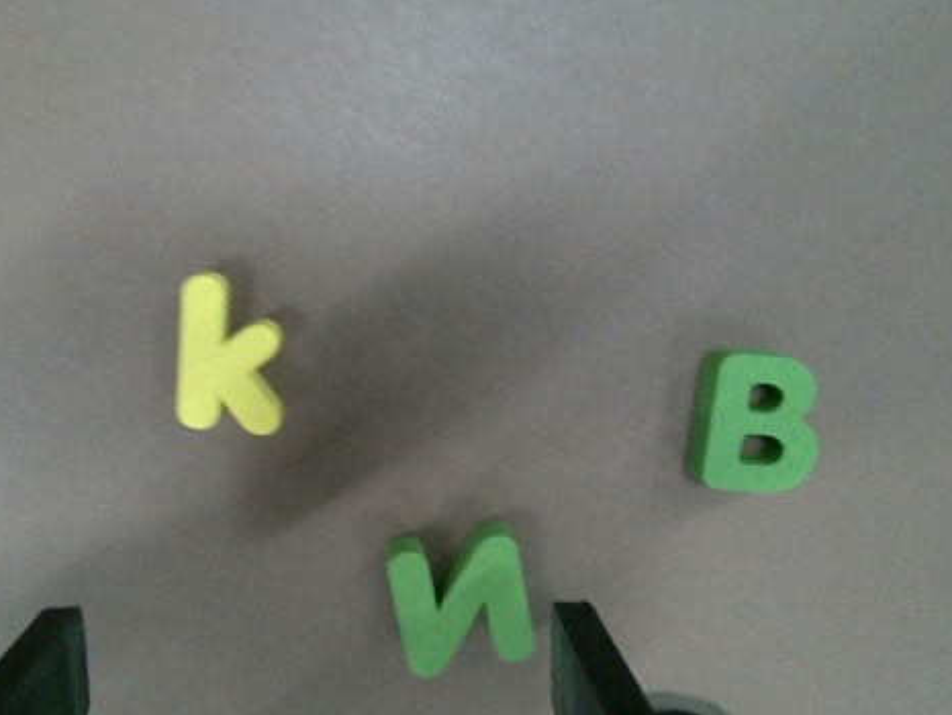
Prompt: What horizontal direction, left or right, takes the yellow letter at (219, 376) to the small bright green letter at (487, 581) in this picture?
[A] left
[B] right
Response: B

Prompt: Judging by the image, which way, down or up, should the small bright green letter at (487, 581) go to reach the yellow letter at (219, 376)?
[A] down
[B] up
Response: B

